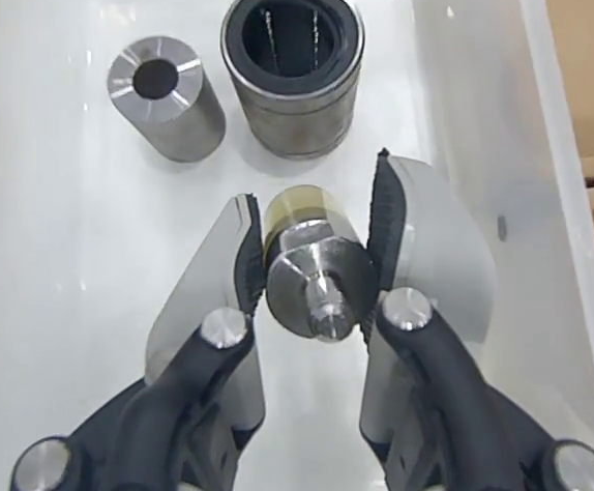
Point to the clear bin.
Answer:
[533, 12]

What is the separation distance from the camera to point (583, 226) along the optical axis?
0.129 metres

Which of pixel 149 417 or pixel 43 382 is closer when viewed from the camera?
pixel 149 417

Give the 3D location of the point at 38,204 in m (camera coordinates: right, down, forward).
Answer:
(-0.117, -0.019, 0.228)

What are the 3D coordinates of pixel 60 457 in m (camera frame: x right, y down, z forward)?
(-0.035, 0.030, 0.076)

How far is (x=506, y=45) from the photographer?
15.5 centimetres

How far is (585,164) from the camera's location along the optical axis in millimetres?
162

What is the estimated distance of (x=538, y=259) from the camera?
148mm

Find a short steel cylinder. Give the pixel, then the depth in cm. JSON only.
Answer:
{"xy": [168, 96], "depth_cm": 19.1}

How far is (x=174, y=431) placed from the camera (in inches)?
2.99

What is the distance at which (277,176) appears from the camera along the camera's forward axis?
0.779ft

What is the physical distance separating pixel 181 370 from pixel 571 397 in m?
0.113

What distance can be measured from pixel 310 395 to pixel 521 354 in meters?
0.094

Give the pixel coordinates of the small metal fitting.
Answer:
(308, 283)

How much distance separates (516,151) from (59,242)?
201 mm

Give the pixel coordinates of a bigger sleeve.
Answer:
(292, 71)

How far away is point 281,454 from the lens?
222 mm

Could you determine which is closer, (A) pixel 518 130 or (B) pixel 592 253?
(B) pixel 592 253

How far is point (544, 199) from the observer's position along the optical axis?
0.459 ft

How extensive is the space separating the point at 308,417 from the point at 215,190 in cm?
11.2

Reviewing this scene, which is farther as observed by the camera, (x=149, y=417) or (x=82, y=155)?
(x=82, y=155)
